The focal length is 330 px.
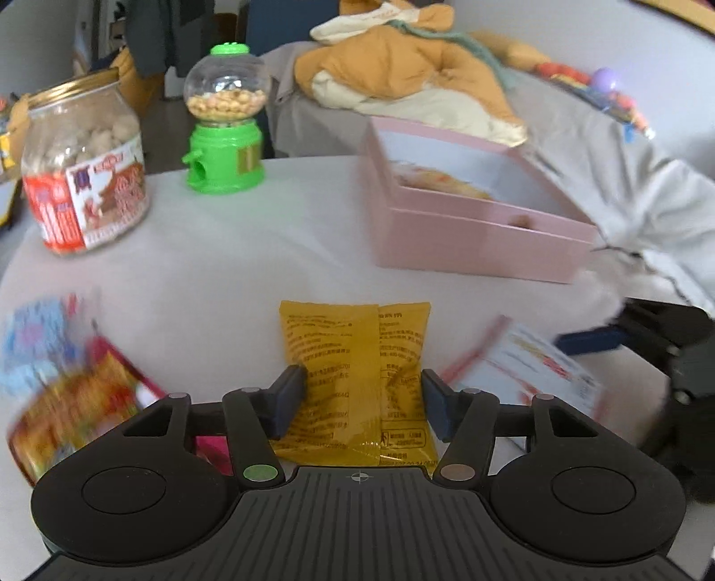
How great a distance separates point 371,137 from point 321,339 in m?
0.240

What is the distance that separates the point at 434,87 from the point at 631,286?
27.35 inches

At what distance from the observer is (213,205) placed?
0.278m

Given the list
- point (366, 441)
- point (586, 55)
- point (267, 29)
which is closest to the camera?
point (366, 441)

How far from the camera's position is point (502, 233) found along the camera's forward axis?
0.768ft

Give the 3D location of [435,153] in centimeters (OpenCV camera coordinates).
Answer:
(9.3, -17.2, 37.3)

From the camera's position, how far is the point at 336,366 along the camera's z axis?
5.41 inches

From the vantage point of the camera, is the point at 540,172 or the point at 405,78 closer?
the point at 540,172

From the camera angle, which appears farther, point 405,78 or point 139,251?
point 405,78

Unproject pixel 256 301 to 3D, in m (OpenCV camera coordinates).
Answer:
(-0.064, 0.003, 0.204)

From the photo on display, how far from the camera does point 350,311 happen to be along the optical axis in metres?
0.163

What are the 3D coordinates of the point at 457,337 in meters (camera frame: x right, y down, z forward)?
(0.064, 0.027, 0.209)

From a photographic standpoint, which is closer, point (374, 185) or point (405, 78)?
point (374, 185)

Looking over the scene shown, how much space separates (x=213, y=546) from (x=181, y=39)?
1357 millimetres

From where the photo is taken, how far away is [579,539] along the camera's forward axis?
36mm

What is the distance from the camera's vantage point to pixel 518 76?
0.869m

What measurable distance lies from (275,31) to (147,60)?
1.803ft

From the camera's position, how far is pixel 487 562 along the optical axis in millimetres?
36

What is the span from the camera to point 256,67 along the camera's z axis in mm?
250

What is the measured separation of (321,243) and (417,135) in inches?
8.11

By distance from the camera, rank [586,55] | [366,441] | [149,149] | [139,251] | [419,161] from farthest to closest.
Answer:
1. [149,149]
2. [586,55]
3. [419,161]
4. [139,251]
5. [366,441]

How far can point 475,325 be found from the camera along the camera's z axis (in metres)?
0.220

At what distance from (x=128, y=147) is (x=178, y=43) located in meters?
1.084
